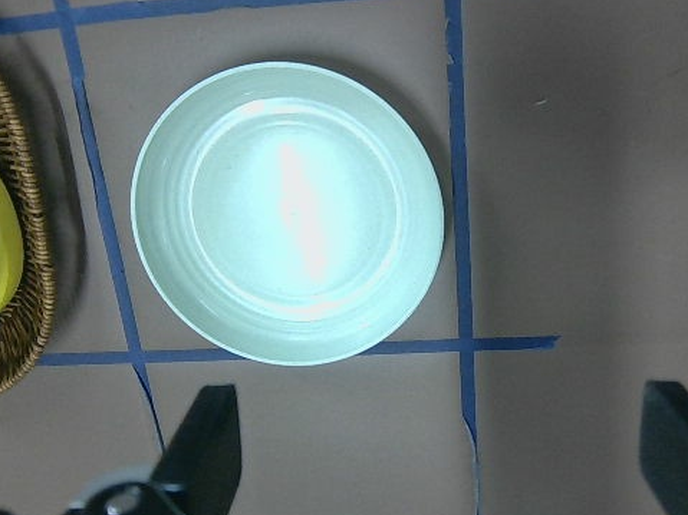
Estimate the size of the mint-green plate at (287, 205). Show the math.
True span ~ 19.5 cm
Edges: (175, 101), (398, 325)
Span in the image = sqrt((398 - 175)**2 + (325 - 101)**2) = 316 px
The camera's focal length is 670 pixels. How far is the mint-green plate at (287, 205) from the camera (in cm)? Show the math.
Depth = focal length * true span / span in the image = 670 * 19.5 / 316 = 41.3 cm
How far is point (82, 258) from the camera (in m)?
0.464
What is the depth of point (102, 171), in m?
0.443
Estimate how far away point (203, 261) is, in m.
0.446
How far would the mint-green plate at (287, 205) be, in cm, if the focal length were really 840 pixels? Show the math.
Depth = focal length * true span / span in the image = 840 * 19.5 / 316 = 51.8 cm
